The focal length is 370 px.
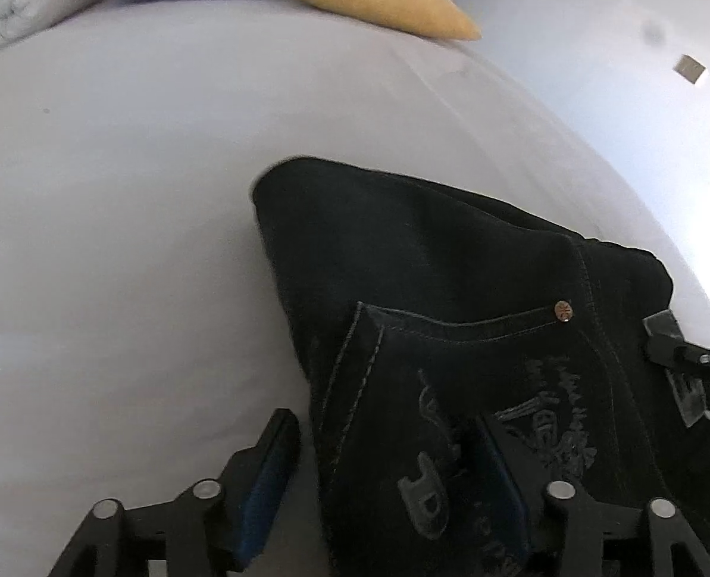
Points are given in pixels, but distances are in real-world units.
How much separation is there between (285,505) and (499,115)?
19.61 inches

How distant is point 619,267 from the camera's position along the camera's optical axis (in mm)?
168

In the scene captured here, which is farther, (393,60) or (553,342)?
(393,60)

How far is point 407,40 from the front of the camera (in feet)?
1.930

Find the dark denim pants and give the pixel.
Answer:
(453, 356)

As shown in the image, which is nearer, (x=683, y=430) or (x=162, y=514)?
(x=162, y=514)

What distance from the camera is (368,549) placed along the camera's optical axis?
3.17 inches

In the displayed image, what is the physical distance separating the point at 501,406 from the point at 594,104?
1.668 m

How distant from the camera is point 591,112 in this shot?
122.3 cm

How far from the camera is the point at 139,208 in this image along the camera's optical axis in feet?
0.583

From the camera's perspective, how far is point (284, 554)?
0.096 metres

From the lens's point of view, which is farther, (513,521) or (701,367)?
(701,367)

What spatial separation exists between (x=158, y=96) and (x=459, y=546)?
359mm

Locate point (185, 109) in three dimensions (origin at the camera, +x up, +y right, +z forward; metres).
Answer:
(0.145, -0.137, 0.252)

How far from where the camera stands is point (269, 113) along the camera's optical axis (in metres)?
0.273

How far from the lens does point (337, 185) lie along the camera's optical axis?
0.509 ft

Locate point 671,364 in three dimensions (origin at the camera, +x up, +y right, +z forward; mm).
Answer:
(-35, 162, 137)

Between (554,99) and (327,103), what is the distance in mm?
1631

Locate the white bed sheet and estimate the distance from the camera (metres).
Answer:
(96, 236), 0.158 metres
